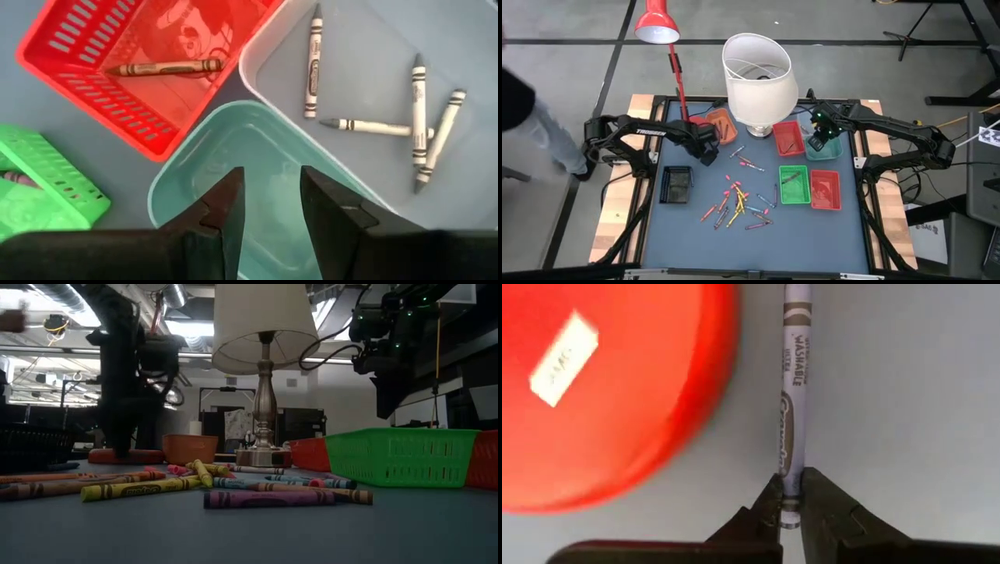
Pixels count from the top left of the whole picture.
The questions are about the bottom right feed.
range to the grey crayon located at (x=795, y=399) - 3.6 in.
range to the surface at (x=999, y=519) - 4.8 in.
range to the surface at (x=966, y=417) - 4.5 in.
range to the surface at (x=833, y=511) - 2.8 in.
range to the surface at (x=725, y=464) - 4.8 in.
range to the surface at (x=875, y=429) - 4.6 in.
